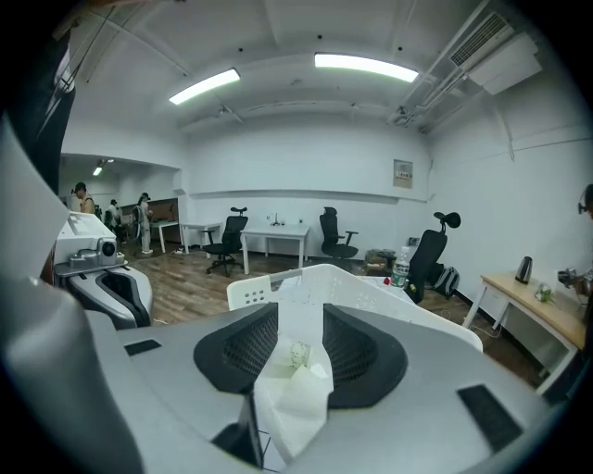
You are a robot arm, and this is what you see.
[request] With the surface at (247, 148) as zero, what's the depth of the surface at (175, 217) in m?
[reply] About 0.59m.
[request] With the surface at (263, 296) as zero, what's the depth of the surface at (196, 127) in m?
[reply] About 2.14m.
[request] With the surface at (330, 225) as zero, what's the depth of the surface at (282, 201) in m?
[reply] About 0.40m.
